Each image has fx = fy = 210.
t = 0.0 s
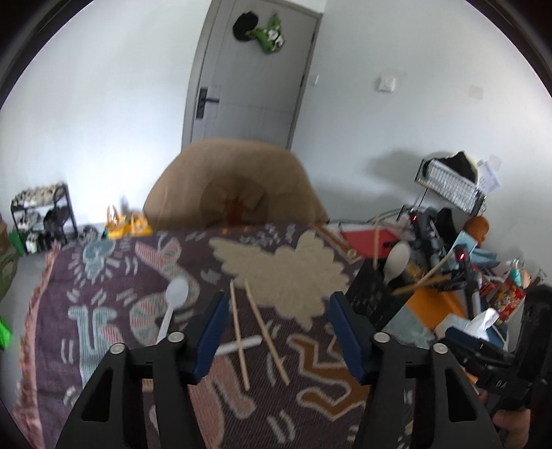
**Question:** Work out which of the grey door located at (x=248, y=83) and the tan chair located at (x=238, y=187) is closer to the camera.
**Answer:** the tan chair

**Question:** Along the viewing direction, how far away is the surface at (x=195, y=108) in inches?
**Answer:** approx. 47.5 in

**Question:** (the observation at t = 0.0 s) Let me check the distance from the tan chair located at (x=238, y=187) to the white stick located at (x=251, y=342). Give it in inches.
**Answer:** approx. 19.5 in

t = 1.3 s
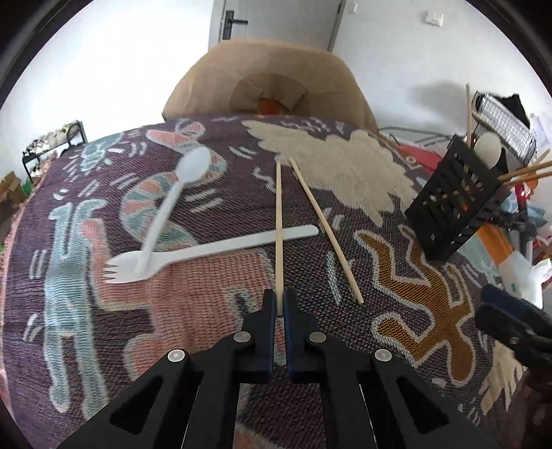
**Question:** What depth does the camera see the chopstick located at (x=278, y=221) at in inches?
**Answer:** approx. 7.3 in

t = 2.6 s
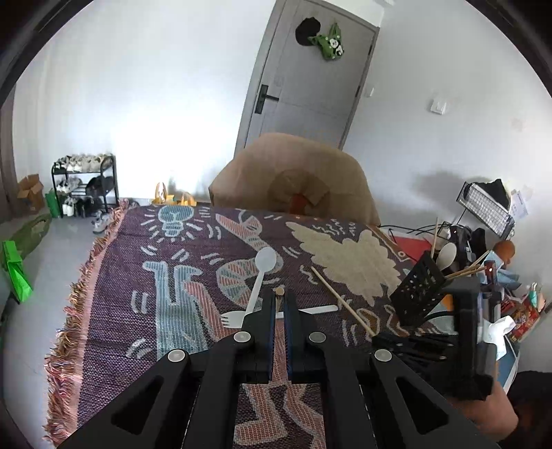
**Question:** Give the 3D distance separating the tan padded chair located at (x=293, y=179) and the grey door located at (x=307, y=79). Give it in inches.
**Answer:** approx. 46.2 in

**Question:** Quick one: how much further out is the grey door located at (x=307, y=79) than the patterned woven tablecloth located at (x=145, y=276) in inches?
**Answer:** approx. 39.0 in

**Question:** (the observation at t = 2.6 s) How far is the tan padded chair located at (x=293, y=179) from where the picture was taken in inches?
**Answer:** approx. 27.4 in

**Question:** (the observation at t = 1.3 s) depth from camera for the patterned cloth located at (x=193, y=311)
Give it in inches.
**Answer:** approx. 5.1 in

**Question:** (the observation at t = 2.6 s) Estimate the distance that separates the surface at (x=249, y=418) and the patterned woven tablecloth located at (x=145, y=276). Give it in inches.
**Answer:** approx. 9.5 in

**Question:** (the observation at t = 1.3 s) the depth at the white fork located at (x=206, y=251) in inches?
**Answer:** approx. 6.1 in

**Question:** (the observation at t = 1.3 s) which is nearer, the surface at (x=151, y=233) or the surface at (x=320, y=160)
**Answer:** the surface at (x=151, y=233)

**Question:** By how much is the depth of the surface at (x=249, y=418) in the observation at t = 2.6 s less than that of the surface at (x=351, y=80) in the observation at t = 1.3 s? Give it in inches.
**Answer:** 10.3 in

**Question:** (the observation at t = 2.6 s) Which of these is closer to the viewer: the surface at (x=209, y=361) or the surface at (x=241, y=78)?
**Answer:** the surface at (x=209, y=361)

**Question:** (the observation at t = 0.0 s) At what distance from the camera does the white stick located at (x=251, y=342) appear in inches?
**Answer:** approx. 10.5 in

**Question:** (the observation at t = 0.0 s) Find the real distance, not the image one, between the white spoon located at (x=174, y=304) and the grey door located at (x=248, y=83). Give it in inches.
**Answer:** approx. 62.0 in

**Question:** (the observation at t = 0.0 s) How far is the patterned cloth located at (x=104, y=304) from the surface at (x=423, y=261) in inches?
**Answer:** approx. 28.4 in

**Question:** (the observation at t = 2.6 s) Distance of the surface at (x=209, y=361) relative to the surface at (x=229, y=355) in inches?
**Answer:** approx. 0.3 in

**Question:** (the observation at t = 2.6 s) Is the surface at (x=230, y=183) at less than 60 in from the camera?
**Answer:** yes

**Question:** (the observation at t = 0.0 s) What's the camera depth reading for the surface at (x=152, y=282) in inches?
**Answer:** approx. 12.1 in

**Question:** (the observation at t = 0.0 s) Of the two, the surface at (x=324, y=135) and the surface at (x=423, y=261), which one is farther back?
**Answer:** the surface at (x=324, y=135)

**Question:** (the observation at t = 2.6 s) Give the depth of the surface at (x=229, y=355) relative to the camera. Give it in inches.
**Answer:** approx. 2.7 in

